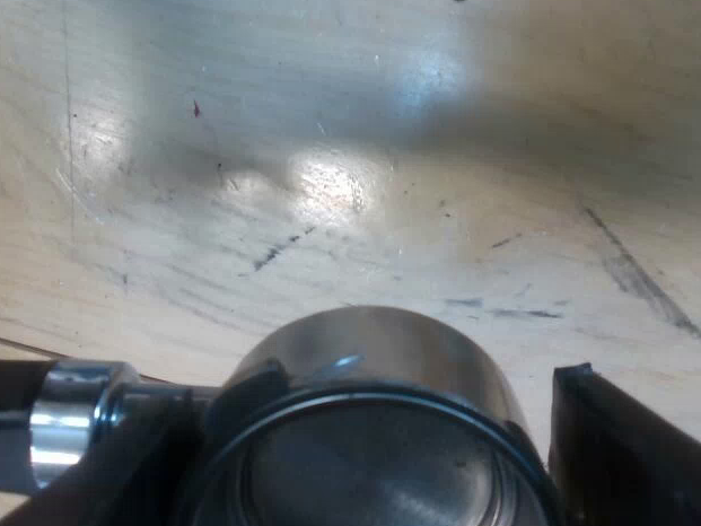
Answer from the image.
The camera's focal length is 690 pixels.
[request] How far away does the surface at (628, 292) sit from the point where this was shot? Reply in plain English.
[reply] Roughly 248 mm from the viewpoint.
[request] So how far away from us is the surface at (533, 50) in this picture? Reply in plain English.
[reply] Roughly 229 mm from the viewpoint.
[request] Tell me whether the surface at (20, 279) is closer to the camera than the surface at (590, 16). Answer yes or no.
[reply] No
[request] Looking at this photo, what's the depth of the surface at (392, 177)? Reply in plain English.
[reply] The camera is 254 mm from the surface at (392, 177).
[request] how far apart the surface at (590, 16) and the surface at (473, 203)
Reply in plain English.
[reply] roughly 71 mm
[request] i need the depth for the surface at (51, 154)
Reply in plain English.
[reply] 285 mm.
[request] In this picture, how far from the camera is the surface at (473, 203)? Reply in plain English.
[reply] Its depth is about 250 mm.
